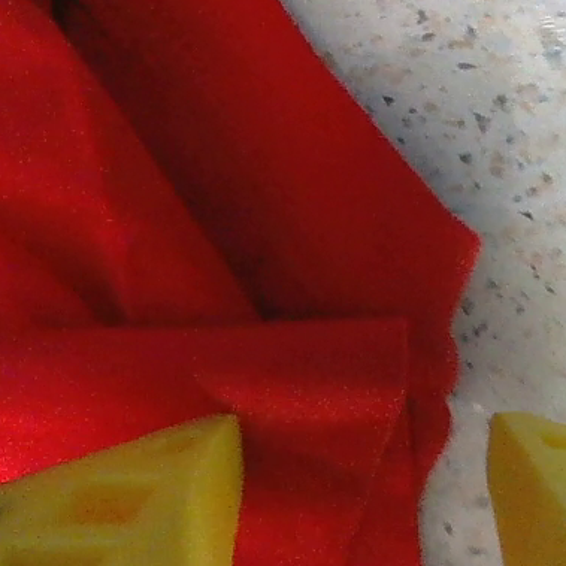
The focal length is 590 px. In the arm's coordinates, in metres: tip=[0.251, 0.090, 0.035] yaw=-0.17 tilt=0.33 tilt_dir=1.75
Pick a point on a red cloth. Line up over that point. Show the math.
Red cloth: at (150, 226)
Going straight down, the gripper lands at: (366, 433)
Offset right in the image ≈ -0.038 m
Offset up in the image ≈ 0.034 m
Image right, in the arm's axes = (cos(yaw), sin(yaw)) = (cos(-0.17), sin(-0.17)) = (0.986, -0.169)
Image up, in the arm's axes = (-sin(yaw), cos(yaw)) = (0.169, 0.986)
Move = offset right × image right + offset up × image up = -0.038 × (0.986, -0.169) + 0.034 × (0.169, 0.986) = (-0.032, 0.040) m
New position = tip + move = (0.251, 0.090) + (-0.032, 0.040) = (0.219, 0.130) m
Length of the move = √((-0.032)² + 0.040²) = 0.051 m
Already lined up (within 0.02 m)? 0.051 ≥ 0.02, so no
